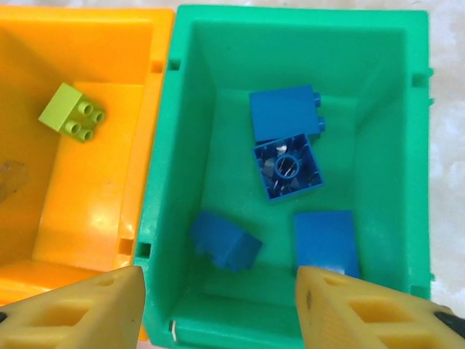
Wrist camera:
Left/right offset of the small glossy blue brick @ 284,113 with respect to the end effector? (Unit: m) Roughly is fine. right by 0.04 m
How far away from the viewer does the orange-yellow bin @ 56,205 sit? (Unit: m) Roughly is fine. 0.23 m
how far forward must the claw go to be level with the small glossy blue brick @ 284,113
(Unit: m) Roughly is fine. 0.11 m
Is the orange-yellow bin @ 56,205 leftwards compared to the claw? yes
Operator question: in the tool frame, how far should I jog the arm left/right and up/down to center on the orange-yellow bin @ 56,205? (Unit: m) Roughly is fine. left by 0.12 m, down by 0.05 m
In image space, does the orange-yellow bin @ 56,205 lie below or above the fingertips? above
